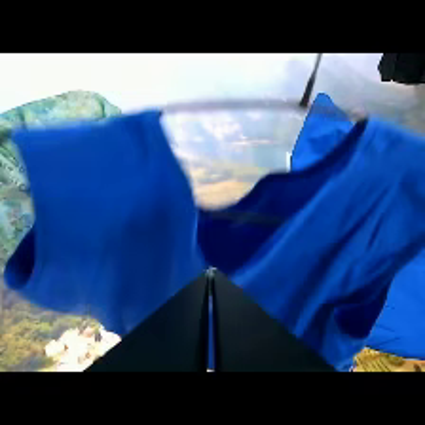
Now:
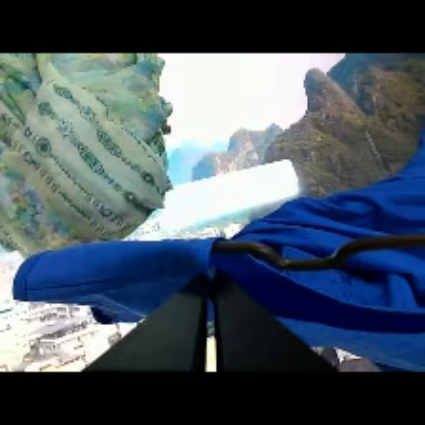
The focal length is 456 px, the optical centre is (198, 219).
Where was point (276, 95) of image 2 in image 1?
[219, 134]
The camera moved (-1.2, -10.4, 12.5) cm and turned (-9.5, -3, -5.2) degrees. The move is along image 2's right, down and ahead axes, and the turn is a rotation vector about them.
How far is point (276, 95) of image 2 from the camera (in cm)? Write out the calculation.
Match in image 1: (219, 134)
Lens distortion: small
Without the rotation = (219, 134) rotated by (9.5, 3, 5.2) degrees = (256, 56)
Parallax in y = 56 − 95 = -39 px
Pixels from centre = 56 − 219 = -163 px
Depth = (focal length × move down − pixels from centre × move ahead) ÷ parallax = (456 × (-10.4) − (-163) × 12.5) ÷ (-39) = (-4742.4 − (-2037.5)) ÷ (-39) = -2704.9 ÷ (-39) = 69.4 cm
